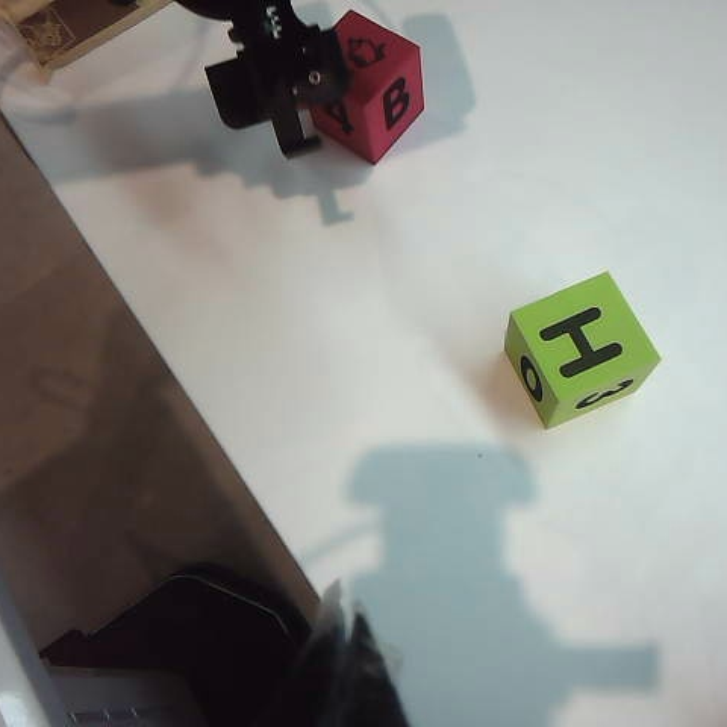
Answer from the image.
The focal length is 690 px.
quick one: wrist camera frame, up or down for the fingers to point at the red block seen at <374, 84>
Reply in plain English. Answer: Up, as the camera sees it.
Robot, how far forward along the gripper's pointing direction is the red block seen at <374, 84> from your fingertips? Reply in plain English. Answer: Something like 33.7 cm.
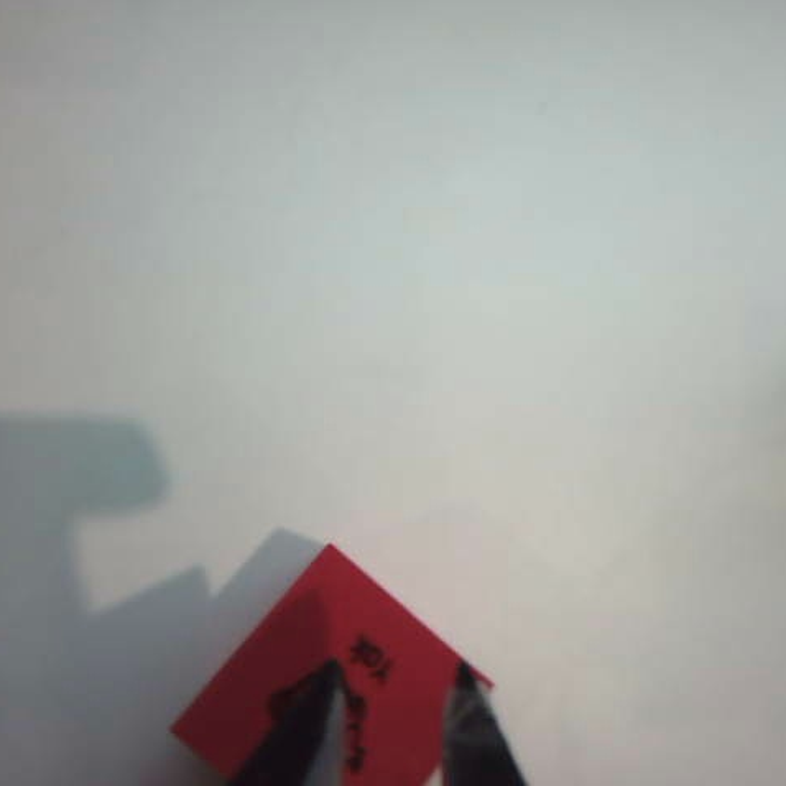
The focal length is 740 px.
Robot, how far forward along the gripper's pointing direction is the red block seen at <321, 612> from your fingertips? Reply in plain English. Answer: Something like 5.6 cm.
